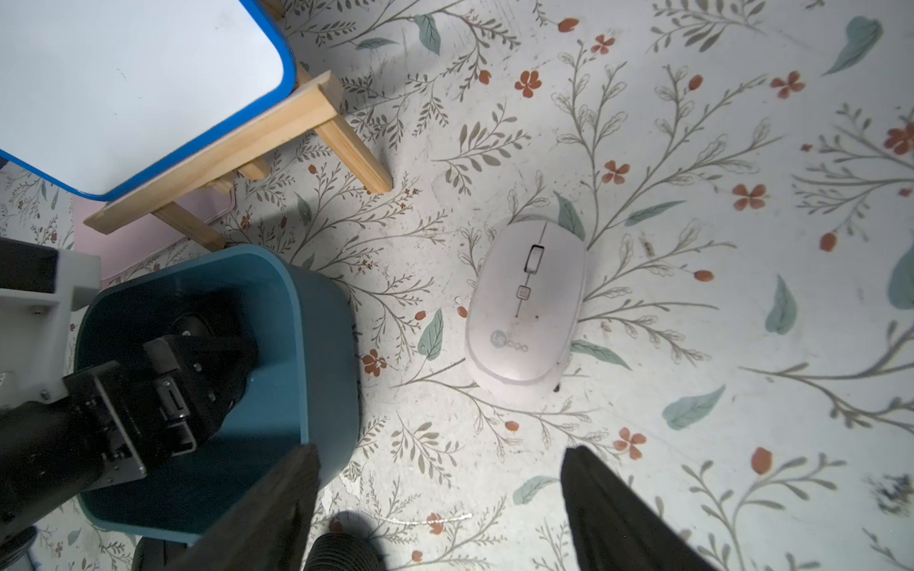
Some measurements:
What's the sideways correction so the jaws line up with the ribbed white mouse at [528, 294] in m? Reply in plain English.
Around 0.045 m to the right.
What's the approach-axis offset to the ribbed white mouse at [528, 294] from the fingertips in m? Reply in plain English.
0.090 m more.
